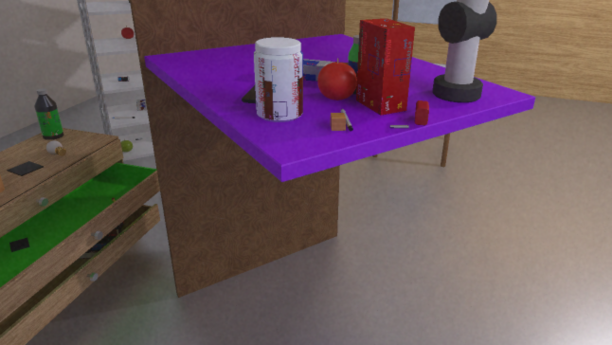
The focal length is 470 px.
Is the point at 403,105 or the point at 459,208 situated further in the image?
the point at 459,208

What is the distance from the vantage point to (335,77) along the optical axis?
93.5 cm

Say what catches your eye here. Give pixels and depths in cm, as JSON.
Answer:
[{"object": "plug", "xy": [422, 113], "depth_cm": 85.2}, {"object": "jar", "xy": [279, 79], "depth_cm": 82.9}, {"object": "block", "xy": [337, 121], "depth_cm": 82.9}, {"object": "box", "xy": [384, 64], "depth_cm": 86.0}]

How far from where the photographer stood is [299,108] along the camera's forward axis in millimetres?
877

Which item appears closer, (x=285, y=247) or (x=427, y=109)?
(x=427, y=109)

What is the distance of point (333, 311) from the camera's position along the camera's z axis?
1.60m

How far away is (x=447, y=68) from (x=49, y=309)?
1.30 meters

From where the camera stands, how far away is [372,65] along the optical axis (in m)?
0.90

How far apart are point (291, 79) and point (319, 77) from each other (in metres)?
0.14

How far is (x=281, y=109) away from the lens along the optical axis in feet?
2.81

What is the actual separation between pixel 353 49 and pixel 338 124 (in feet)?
0.77

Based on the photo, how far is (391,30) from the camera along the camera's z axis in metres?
0.83

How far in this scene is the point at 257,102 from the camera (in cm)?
87.8

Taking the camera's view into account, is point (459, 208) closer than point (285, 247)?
No

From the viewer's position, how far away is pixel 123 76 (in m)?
2.63

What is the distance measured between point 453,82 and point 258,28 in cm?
67.5

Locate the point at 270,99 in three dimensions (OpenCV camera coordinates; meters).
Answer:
(-0.063, -0.132, 0.848)

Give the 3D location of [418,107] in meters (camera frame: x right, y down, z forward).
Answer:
(0.206, -0.120, 0.851)
